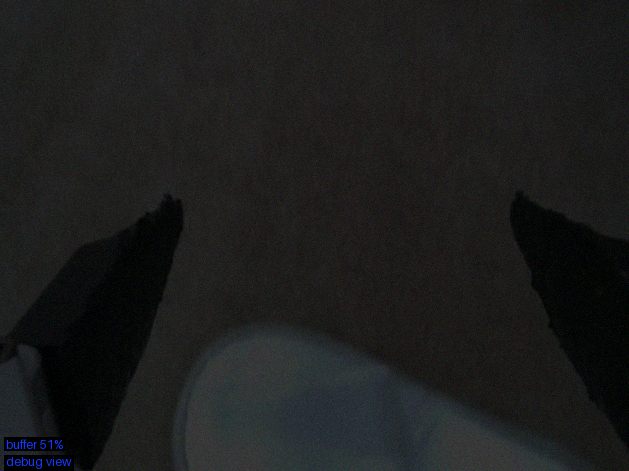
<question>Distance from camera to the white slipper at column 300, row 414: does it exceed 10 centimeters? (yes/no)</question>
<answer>Yes.</answer>
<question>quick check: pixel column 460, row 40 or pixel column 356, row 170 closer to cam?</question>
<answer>Pixel column 356, row 170.</answer>
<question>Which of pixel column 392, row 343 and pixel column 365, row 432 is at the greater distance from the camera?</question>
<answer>Pixel column 392, row 343.</answer>
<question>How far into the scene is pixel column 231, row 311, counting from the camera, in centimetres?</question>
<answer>Approximately 31.6 centimeters.</answer>
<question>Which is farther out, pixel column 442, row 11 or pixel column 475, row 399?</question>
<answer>Pixel column 442, row 11.</answer>
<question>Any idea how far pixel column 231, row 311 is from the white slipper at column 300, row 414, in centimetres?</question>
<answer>Approximately 9.1 centimeters.</answer>
